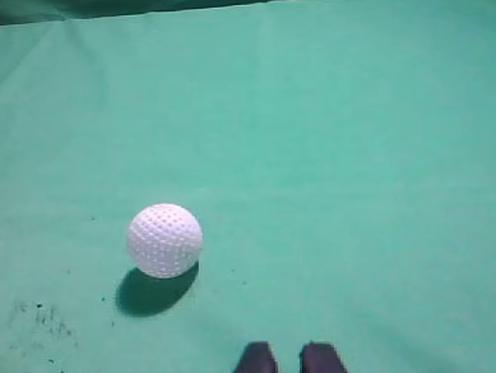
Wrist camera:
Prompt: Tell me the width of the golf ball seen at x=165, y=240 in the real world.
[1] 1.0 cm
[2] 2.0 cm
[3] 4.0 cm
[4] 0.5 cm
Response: [3]

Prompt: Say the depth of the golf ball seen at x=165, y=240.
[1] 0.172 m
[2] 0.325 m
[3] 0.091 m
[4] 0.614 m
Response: [2]

